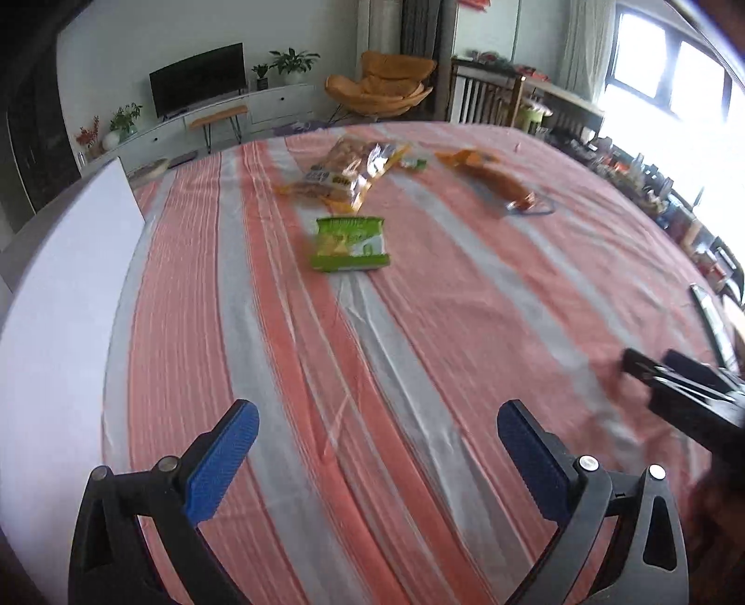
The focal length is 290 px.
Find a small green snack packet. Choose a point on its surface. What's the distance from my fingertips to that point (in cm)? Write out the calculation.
Where the fingertips would meet: pixel (375, 395), depth ~ 13.1 cm
Small green snack packet: pixel (350, 243), depth ~ 20.5 cm
Forward = object depth - fingertip depth = 20.5 - 13.1 = 7.4 cm
Right of the fingertips ~ -1.8 cm
Down from the fingertips ~ -9.1 cm
Straight-line distance = sqrt(forward**2 + right**2 + down**2) = sqrt(7.4**2 + (-1.8)**2 + (-9.1)**2) = 11.9 cm
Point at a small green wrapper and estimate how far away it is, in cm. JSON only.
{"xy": [415, 164], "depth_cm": 32.4}
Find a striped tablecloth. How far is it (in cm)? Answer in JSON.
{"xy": [443, 326], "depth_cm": 17.5}
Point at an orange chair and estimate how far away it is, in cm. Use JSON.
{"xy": [380, 89], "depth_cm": 155.6}
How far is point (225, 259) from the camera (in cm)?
20.7
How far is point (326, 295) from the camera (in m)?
0.187
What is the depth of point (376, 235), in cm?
21.1
